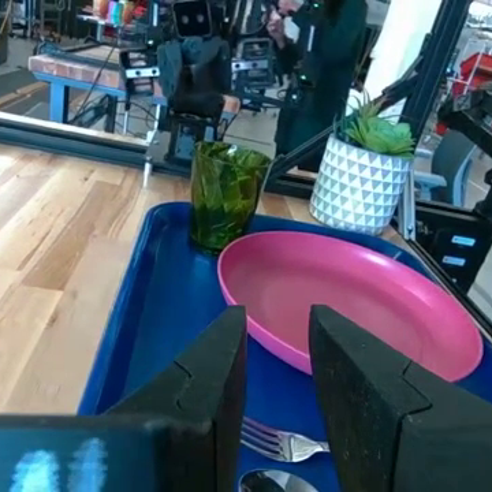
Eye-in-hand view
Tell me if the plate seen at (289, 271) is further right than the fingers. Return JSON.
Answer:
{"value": true}
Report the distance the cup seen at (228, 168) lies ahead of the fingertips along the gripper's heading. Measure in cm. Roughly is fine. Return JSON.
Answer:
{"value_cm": 38}
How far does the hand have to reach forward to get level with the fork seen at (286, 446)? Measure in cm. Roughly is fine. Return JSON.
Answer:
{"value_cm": 13}
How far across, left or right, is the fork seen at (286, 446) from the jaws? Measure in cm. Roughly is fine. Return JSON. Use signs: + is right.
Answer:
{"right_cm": 2}
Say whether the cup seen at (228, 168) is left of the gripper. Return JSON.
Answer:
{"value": true}
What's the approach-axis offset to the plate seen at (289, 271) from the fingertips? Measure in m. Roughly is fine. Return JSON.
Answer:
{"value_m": 0.36}
